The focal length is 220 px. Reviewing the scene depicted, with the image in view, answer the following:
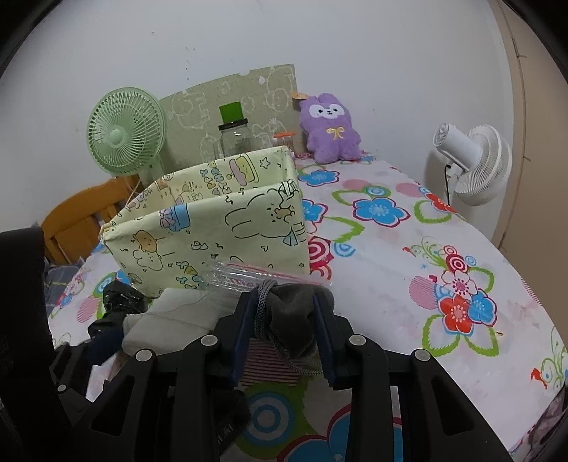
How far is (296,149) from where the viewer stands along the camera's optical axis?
0.602 meters

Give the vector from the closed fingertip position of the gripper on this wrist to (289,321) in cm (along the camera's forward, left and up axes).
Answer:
(-2.3, -0.3, -0.3)

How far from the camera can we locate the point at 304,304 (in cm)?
10.8

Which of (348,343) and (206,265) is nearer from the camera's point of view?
(348,343)

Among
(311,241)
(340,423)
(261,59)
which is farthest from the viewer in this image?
(261,59)

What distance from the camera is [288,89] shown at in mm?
503

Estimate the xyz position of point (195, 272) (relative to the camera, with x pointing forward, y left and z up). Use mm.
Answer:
(187, 79, -27)

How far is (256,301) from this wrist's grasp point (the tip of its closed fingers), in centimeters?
2.7

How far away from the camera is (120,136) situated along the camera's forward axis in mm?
326

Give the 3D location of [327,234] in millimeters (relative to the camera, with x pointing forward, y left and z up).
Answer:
(257, -53, 10)

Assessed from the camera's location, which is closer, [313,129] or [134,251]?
[134,251]

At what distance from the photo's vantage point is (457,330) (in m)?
0.121

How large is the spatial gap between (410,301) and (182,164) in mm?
680

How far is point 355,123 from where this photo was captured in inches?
22.26

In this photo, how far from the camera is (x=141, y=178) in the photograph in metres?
0.600

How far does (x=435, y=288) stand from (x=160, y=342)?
0.223 metres

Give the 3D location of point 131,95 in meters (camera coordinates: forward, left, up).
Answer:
(0.296, 0.317, 0.309)

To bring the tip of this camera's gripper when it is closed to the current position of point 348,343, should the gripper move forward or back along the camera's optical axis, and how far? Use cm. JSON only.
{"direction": "back", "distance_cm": 5.7}

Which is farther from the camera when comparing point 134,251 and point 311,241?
point 311,241

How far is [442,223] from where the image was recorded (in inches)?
9.06

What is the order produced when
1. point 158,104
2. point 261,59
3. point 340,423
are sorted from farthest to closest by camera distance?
point 261,59, point 158,104, point 340,423

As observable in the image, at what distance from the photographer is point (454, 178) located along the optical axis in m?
0.506

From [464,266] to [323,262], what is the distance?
0.155 meters

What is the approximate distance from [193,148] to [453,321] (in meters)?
0.701

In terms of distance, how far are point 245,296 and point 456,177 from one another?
72.5cm

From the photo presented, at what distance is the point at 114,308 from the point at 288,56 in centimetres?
67.2

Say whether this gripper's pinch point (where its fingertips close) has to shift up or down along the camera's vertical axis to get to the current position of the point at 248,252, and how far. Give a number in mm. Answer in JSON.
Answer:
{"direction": "up", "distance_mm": 29}
